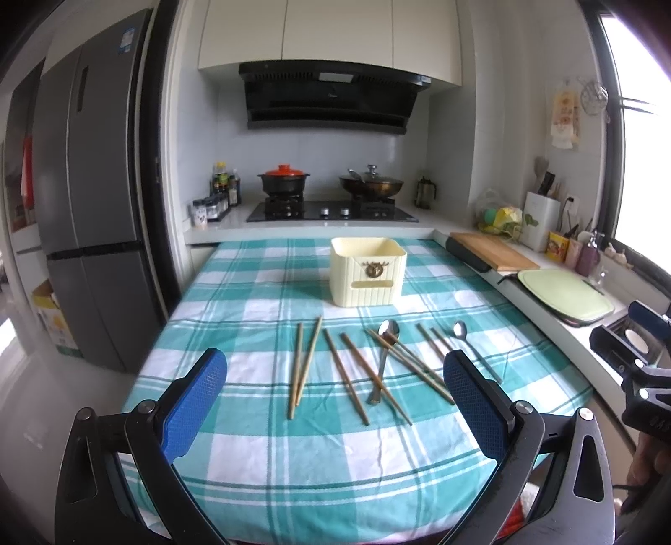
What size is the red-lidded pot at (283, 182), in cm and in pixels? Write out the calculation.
Real size ~ 20.2 cm
Edges: (261, 180), (305, 180)
Size in pixels = 305 - 261 = 44 px
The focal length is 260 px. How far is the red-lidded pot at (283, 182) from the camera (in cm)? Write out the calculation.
Depth = focal length * real size / size in pixels = 260 * 20.2 / 44 = 119.4 cm
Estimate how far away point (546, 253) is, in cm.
85.9
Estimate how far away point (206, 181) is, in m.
1.140
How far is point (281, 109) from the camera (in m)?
1.100
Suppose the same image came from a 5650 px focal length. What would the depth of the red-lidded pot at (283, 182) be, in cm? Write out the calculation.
Depth = focal length * real size / size in pixels = 5650 * 20.2 / 44 = 2593.9 cm
